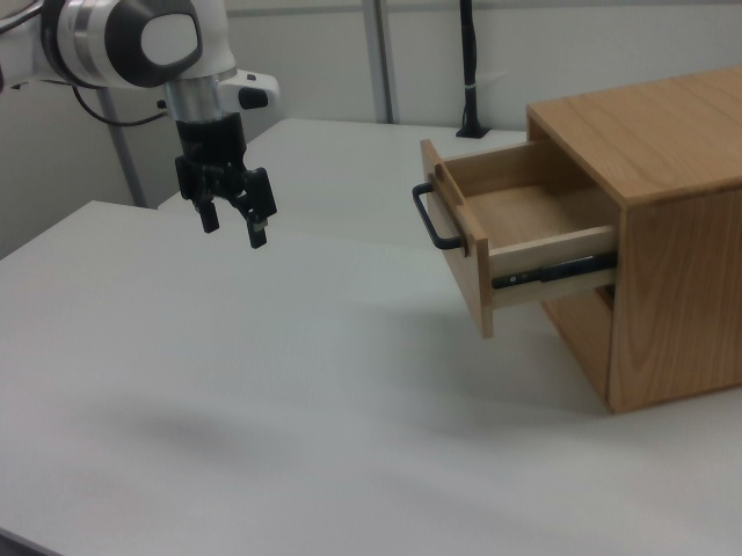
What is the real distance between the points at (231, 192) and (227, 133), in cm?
7.3
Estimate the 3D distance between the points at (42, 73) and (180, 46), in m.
0.15
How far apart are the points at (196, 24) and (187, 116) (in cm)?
10.6
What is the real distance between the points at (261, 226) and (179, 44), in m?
0.24
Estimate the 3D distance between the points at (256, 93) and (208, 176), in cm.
13.1
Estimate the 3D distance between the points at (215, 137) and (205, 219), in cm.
14.8
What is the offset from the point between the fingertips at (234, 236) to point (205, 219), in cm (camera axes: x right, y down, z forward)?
-4.0, -2.4, 1.1
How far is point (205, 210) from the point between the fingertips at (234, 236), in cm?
5.4
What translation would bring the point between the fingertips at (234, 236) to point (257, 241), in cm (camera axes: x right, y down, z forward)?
3.7, 0.8, -4.0
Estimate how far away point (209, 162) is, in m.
0.83
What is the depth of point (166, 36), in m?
0.70
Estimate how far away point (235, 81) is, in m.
0.79
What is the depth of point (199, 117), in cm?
79.4
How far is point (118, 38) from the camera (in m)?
0.67
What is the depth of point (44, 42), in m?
0.71
